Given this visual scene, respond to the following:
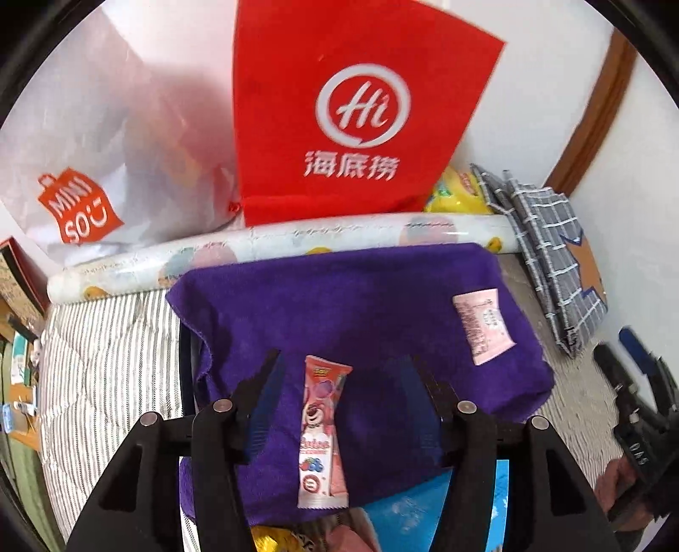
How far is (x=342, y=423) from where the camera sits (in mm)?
189

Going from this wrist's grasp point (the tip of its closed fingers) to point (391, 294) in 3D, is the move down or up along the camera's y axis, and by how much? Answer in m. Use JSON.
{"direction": "up", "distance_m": 0.030}

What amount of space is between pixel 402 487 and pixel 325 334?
0.474 feet

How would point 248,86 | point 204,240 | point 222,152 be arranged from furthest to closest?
point 222,152
point 204,240
point 248,86

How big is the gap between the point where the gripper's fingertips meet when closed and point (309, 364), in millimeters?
88

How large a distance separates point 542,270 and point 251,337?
0.384m

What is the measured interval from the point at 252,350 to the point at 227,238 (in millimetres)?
103

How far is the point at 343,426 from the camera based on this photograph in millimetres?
188

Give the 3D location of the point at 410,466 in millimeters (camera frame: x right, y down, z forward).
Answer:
(53, 141, 169)

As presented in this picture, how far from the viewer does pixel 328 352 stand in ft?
0.731

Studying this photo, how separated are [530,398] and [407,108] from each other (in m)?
0.311

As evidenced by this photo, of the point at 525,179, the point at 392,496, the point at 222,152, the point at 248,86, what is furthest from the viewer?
the point at 525,179

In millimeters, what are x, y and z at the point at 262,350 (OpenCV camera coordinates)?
(-70, 52, 211)

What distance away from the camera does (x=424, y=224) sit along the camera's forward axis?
0.277 m

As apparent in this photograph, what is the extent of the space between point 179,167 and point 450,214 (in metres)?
0.308

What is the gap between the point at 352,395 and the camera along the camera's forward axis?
204 millimetres

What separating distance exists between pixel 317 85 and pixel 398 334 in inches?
9.26

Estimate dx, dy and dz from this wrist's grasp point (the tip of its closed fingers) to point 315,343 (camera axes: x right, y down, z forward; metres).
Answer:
(-0.025, 0.013, 0.095)

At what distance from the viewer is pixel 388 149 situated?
0.757 feet

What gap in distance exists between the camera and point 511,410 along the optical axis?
203mm

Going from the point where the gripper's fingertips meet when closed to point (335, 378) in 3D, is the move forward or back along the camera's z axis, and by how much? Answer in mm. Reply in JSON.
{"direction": "forward", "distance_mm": 67}

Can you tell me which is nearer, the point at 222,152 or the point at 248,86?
the point at 248,86

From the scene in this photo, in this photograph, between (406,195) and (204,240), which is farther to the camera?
(406,195)

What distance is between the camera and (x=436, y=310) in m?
0.266

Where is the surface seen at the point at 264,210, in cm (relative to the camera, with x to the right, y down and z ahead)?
(-8.7, -8.5, 26.6)

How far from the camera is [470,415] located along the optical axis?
0.068 meters

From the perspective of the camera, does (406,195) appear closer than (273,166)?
No
